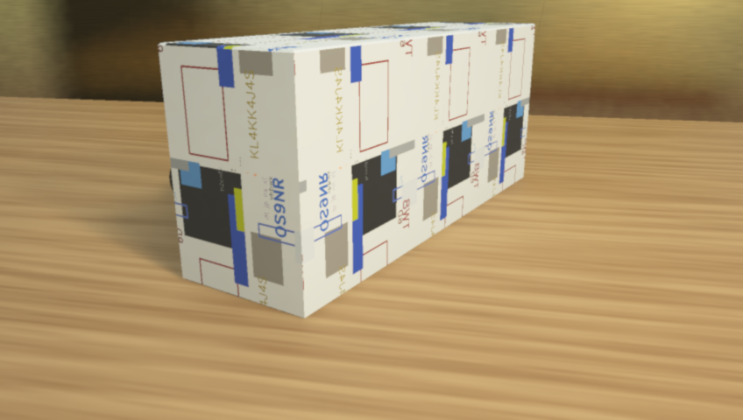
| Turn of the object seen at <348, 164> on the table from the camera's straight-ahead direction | 33 deg |
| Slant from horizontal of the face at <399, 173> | 90 deg |
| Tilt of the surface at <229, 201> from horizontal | 90 deg |
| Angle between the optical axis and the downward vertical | 71 deg |
